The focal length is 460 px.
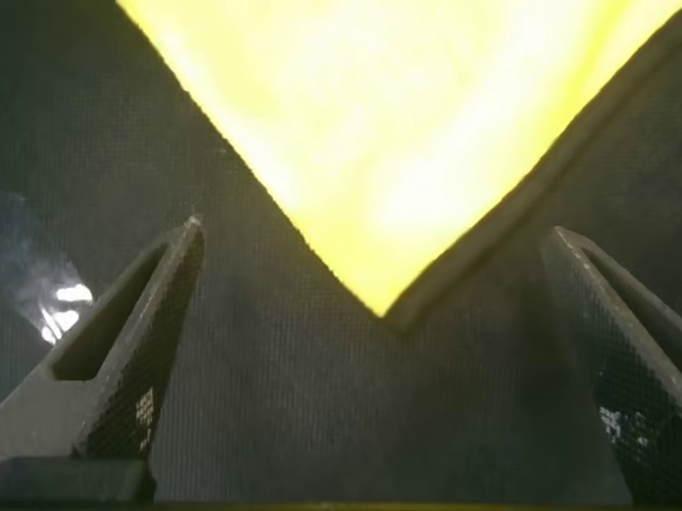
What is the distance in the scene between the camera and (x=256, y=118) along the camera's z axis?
0.156 m

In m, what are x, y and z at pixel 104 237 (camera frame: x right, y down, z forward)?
(-0.083, -0.006, 0.160)

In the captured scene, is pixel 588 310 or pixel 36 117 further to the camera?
pixel 36 117

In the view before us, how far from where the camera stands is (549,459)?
0.511 feet

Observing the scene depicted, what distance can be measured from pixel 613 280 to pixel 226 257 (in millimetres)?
115

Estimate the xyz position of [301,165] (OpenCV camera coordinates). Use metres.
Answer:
(-0.013, -0.030, 0.156)

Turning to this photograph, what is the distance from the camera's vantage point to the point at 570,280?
4.28 inches

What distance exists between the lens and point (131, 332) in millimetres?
86

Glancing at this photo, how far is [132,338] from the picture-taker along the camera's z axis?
0.085 m

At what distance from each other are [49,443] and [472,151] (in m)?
0.136

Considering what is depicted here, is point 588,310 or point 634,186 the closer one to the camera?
point 588,310

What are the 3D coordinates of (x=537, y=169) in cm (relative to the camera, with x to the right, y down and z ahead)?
(6.6, -2.9, 15.5)

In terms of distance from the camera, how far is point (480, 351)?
156 mm

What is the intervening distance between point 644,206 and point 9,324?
0.736 ft

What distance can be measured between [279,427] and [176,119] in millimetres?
112

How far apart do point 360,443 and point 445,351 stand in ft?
0.141

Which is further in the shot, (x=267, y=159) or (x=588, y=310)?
(x=267, y=159)

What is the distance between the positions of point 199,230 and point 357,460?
0.095 meters

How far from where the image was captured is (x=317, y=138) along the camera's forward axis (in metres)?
0.155

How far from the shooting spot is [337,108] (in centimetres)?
15.5

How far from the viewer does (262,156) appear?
15.6 centimetres
